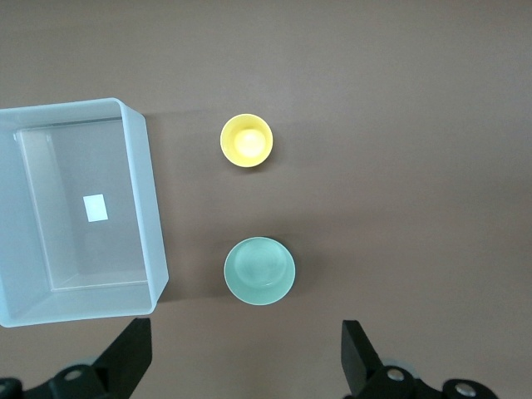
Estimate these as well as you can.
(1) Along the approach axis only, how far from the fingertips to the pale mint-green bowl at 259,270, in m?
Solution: 0.413 metres
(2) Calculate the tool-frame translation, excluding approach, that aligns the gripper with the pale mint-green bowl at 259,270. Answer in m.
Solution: Left: 0.006 metres, down: 0.097 metres
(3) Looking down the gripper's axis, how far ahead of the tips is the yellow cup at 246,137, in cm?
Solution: 39.5 centimetres
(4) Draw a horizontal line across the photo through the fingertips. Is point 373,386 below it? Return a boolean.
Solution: True
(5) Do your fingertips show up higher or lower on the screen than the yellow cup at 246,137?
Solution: Lower
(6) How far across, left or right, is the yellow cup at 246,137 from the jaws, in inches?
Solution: Left: 1.1 inches
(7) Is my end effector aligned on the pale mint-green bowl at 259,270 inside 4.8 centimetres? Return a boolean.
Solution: False
